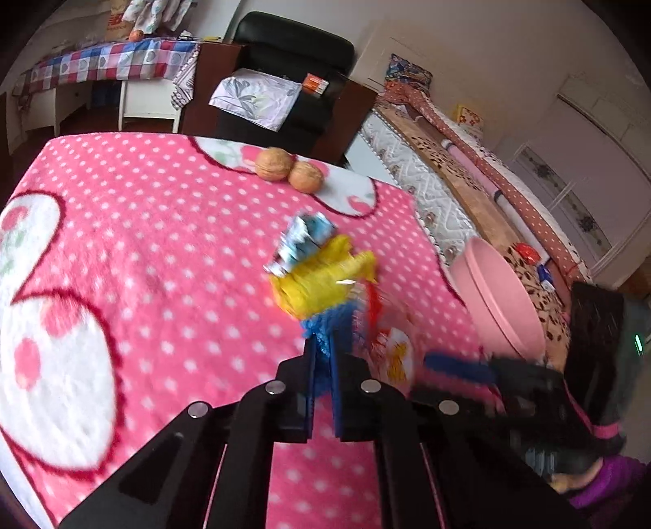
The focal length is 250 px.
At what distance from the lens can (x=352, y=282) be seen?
18.3 centimetres

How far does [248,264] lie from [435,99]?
218.9 cm

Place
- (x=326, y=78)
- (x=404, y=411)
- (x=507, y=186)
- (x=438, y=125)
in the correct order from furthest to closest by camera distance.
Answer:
(x=326, y=78)
(x=438, y=125)
(x=507, y=186)
(x=404, y=411)

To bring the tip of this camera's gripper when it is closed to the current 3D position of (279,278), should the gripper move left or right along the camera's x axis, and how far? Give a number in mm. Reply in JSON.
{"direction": "left", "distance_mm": 28}

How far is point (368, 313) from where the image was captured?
0.489 feet

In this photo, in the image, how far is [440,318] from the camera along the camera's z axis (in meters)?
0.24

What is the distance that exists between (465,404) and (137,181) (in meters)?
0.30

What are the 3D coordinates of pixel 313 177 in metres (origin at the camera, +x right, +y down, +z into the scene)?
(-0.010, -0.100, 0.243)

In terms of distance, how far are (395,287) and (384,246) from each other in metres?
0.05

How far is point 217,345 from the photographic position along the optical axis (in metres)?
0.14

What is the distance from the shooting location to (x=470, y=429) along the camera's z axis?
0.05 meters

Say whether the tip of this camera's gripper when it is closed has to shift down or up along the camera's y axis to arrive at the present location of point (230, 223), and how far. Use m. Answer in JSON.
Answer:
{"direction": "up", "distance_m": 0.077}

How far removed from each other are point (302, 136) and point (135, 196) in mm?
1209

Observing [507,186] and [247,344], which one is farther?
[507,186]

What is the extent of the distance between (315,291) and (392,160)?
1.03m

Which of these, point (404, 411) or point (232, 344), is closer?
point (404, 411)

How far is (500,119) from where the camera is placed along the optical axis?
1.71 m

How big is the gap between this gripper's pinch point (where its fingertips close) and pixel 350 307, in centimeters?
2.9

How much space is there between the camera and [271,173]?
0.762 ft

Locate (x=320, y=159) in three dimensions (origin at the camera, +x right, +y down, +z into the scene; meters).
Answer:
(-0.014, -0.660, 1.325)

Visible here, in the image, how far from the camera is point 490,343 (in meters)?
0.25

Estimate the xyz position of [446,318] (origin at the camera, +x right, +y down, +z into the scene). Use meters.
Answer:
(0.131, 0.045, 0.240)

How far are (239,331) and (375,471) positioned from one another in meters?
0.13

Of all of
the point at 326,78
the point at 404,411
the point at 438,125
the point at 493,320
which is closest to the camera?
the point at 404,411

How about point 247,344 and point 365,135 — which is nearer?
point 247,344

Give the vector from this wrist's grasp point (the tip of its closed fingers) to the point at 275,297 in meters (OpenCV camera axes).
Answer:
(-0.033, -0.020, 0.041)

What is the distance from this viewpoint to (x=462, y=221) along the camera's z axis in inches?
27.06
